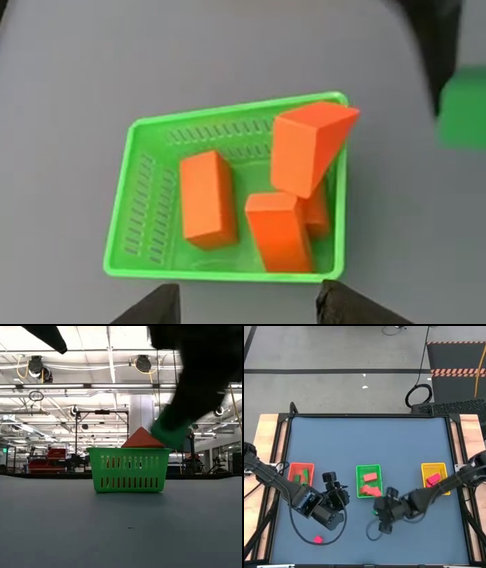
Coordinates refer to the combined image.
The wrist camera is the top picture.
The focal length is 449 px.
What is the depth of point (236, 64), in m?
0.38
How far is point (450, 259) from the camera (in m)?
0.26
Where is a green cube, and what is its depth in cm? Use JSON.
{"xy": [479, 108], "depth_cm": 20.7}
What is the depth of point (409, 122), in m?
0.30
